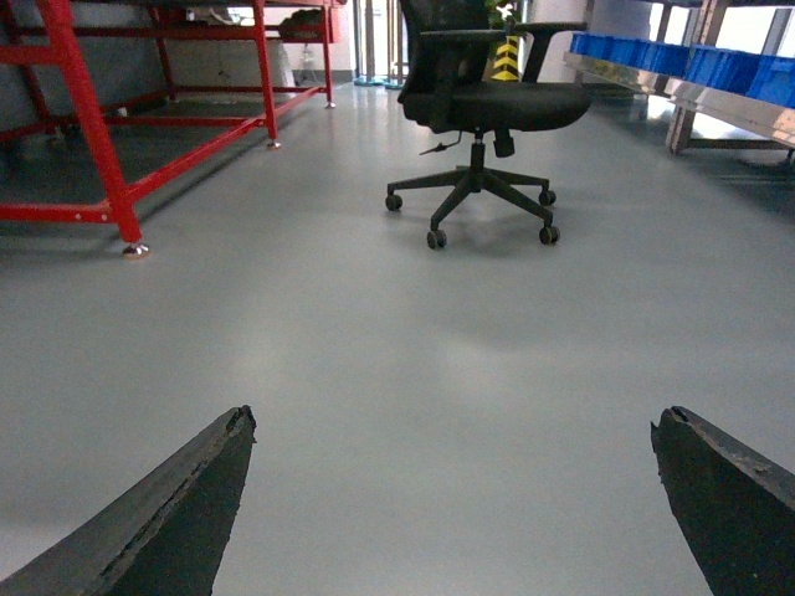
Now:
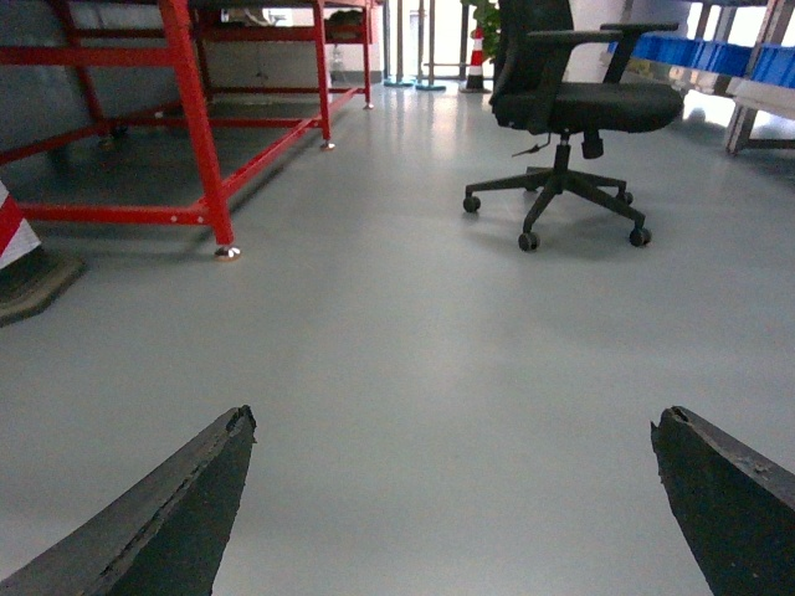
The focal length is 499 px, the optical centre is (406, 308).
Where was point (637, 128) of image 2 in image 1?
[531, 127]
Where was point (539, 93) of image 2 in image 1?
[439, 92]
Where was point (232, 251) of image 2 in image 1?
[141, 249]
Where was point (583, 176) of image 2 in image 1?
[499, 175]
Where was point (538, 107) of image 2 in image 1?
[437, 105]
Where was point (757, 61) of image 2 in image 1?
[692, 62]
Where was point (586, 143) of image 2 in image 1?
[498, 141]
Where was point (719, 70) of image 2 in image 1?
[660, 70]
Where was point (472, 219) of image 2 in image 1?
[394, 217]
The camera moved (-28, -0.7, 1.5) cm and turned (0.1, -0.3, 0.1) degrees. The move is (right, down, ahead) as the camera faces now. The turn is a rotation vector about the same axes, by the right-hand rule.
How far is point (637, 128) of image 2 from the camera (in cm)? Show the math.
In image 1: (531, 127)
Lens distortion: small
Corrected for the turn = (531, 127) rotated by (-0.1, 0.3, -0.1) degrees = (533, 128)
Parallax in x = 533 - 637 = -104 px
Pixels from centre = 533 - 406 = 127 px
Depth = (focal length * move right - pixels from centre * move ahead) / parallax = (499 * (-28) - 127 * 1.5) / (-104) = (-13972 - 190.5) / (-104) = -14162.5 / (-104) = 136.2 cm
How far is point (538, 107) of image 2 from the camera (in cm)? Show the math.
In image 1: (437, 105)
Lens distortion: small
Corrected for the turn = (437, 105) rotated by (-0.1, 0.3, -0.1) degrees = (439, 106)
Parallax in x = 439 - 538 = -99 px
Pixels from centre = 439 - 406 = 33 px
Depth = (focal length * move right - pixels from centre * move ahead) / parallax = (499 * (-28) - 33 * 1.5) / (-99) = (-13972 - 49.5) / (-99) = -14021.5 / (-99) = 141.6 cm
